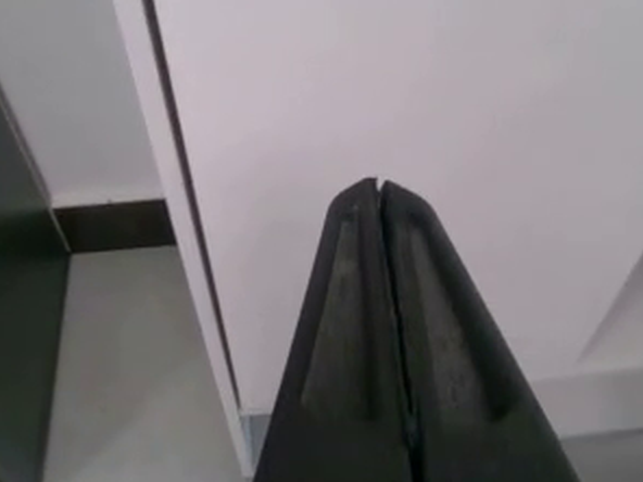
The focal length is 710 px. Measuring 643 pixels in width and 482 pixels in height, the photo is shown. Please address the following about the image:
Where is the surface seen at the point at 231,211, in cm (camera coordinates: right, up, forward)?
(-4.1, 1.3, 32.5)

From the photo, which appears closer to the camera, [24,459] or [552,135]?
[552,135]

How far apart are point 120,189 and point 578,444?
1.542ft

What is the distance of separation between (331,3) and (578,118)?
12.4cm

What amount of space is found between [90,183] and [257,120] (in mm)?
422

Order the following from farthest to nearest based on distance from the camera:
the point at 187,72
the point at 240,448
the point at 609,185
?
the point at 240,448 → the point at 609,185 → the point at 187,72

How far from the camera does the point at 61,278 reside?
2.248 feet

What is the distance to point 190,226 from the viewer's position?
0.332 m

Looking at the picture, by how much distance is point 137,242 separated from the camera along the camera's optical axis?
71.9 centimetres

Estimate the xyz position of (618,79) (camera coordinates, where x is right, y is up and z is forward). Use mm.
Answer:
(119, 65, 284)

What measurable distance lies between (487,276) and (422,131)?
0.124 meters

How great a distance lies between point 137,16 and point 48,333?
458 millimetres

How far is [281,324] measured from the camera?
407 millimetres

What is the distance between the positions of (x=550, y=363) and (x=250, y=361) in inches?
8.08

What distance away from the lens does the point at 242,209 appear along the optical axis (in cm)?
32.4

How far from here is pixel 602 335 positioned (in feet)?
1.681

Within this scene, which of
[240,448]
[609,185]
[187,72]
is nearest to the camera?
[187,72]

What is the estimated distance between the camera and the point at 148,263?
0.715 metres

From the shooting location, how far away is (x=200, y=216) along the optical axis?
33.2 centimetres

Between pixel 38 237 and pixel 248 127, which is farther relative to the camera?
pixel 38 237

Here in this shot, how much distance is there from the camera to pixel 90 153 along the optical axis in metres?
0.629

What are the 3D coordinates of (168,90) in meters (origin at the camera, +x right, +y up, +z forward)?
(-0.058, 0.058, 0.271)

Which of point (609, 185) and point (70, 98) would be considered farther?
point (70, 98)
